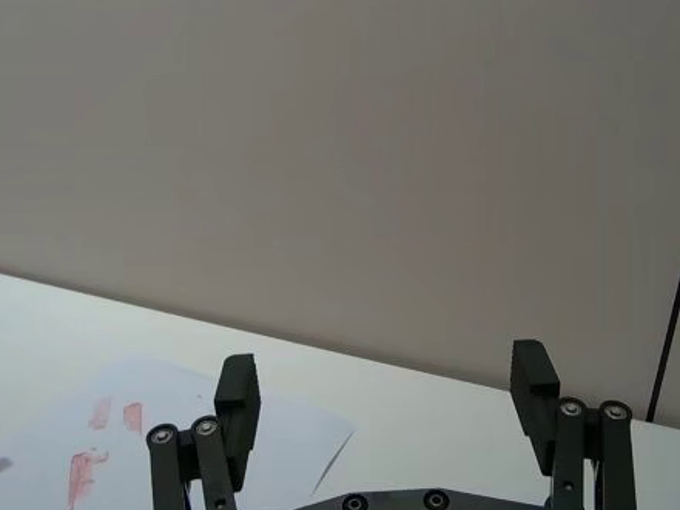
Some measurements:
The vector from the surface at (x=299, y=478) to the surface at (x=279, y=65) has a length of 27 centimeters.
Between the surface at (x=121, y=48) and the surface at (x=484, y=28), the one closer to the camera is the surface at (x=484, y=28).
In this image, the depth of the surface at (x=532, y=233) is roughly 40 centimeters.
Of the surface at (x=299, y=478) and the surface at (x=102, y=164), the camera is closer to the surface at (x=299, y=478).
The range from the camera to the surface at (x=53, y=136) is 53 centimeters.
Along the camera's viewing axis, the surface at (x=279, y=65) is 42 centimeters out.
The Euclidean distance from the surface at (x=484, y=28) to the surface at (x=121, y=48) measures 28 centimeters.
